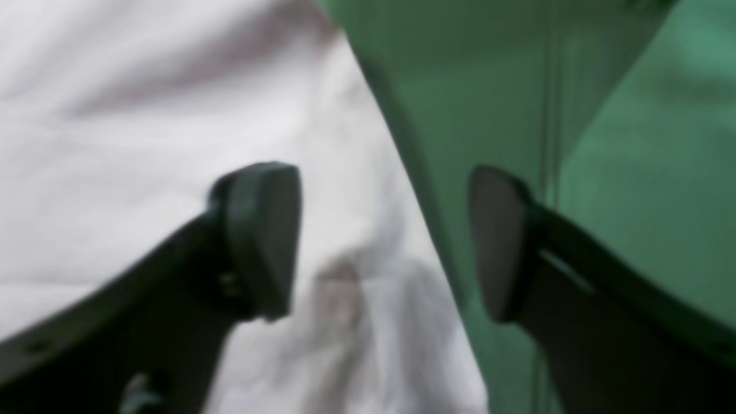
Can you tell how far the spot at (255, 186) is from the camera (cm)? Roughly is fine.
9

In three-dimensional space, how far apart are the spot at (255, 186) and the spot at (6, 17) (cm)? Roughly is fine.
21

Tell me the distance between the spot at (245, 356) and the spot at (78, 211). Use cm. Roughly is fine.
10

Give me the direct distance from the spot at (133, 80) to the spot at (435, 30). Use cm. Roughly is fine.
15

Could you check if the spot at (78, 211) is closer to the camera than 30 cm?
yes

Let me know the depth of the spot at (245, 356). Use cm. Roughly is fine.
15

